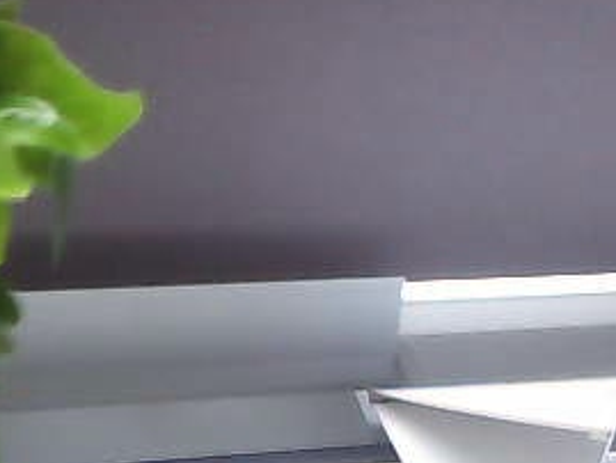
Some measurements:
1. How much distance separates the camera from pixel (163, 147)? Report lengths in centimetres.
57 cm
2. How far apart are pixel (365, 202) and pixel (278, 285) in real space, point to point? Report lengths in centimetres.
7 cm
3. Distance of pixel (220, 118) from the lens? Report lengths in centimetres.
56 cm
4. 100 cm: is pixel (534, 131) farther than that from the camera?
No
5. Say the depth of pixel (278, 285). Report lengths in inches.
23 in
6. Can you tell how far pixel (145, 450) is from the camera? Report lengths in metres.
0.55 m
